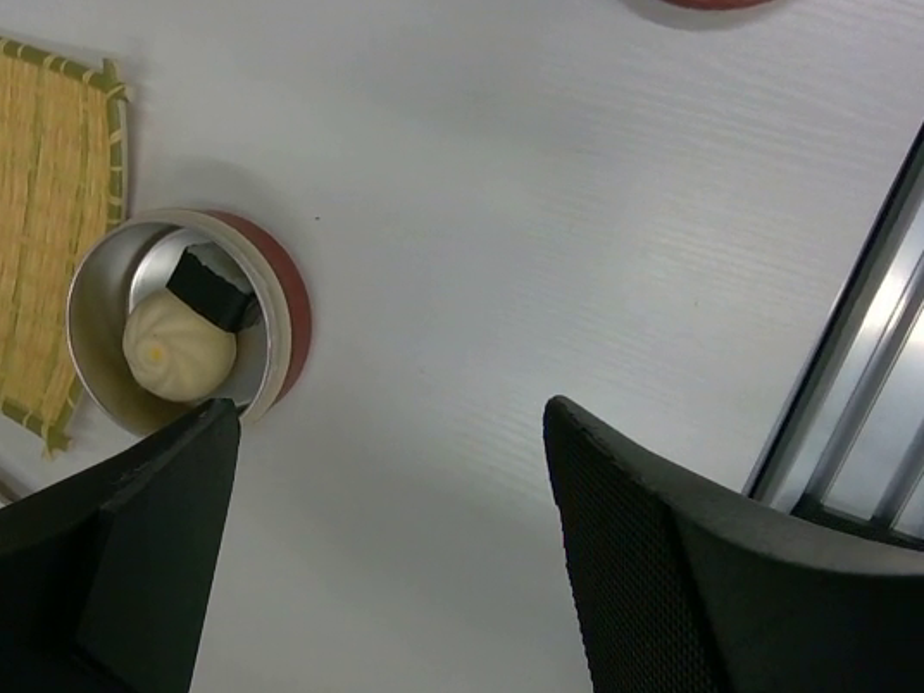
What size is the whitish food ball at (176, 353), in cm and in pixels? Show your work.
Actual span ≈ 5.6 cm
Opposite edges: (128, 320), (220, 383)
Apparent span = √((220 - 128)² + (383 - 320)²) = 112 px
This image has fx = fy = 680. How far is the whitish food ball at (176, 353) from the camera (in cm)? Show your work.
Distance from the camera = focal length · actual span / apparent span = 680 · 5.6 / 112 = 34.0 cm
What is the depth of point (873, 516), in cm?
30.0
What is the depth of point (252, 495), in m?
0.384
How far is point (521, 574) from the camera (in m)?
0.351
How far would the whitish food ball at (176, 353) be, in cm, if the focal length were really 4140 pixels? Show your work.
Distance from the camera = focal length · actual span / apparent span = 4140 · 5.6 / 112 = 207.0 cm
